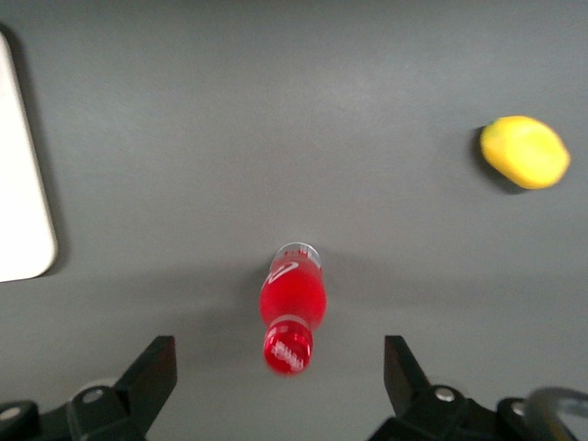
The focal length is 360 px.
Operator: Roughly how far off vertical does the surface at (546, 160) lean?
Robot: Approx. 85°
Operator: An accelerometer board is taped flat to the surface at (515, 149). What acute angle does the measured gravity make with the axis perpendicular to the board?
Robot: Approx. 17°
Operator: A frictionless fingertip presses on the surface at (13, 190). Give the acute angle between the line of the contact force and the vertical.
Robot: Approx. 0°
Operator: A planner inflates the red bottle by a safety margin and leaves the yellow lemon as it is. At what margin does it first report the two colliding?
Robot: Approx. 18.3 centimetres
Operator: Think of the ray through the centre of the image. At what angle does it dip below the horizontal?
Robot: Approx. 84°
